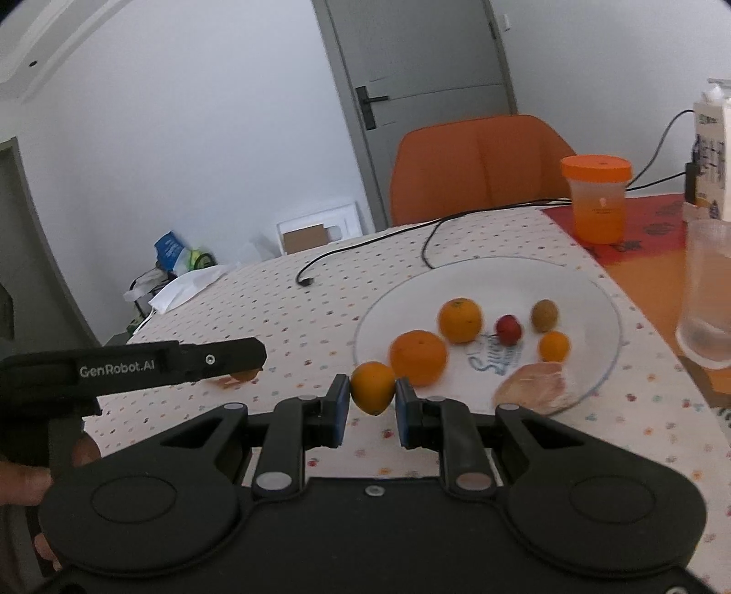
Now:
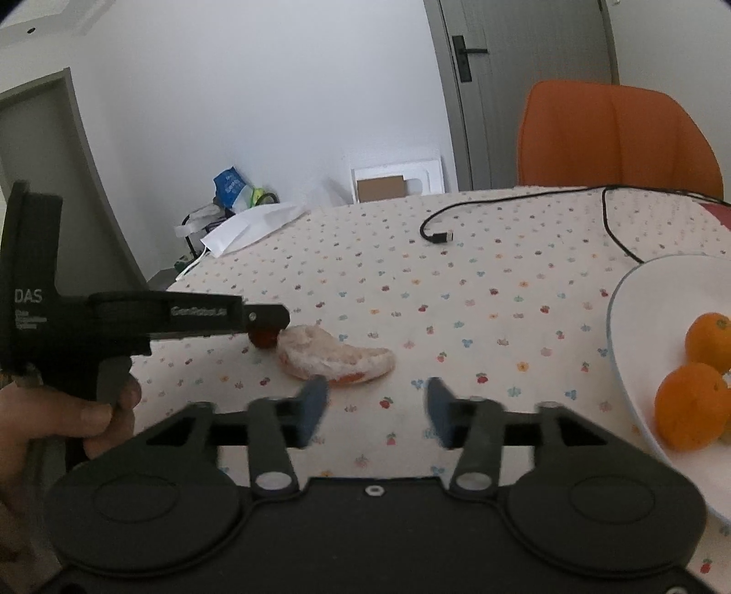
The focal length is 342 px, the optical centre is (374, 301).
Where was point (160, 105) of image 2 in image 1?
[101, 175]
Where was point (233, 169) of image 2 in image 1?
[171, 234]
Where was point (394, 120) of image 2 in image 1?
[310, 174]
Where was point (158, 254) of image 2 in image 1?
[111, 320]
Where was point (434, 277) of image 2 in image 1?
[297, 309]
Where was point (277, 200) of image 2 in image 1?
[212, 259]
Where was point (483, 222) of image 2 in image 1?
[341, 265]
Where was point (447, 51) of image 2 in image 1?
[351, 103]
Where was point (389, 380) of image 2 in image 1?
[259, 371]
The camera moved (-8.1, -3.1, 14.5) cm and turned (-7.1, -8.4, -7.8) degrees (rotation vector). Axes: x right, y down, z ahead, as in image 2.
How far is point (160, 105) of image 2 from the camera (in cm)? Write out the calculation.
Match in image 1: (101, 175)
Lens distortion: too large to triangulate
Depth by eye ≈ 155.7 cm
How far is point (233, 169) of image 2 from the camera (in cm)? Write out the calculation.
Match in image 1: (171, 234)
Lens distortion: too large to triangulate
Depth by eye ≈ 171.1 cm
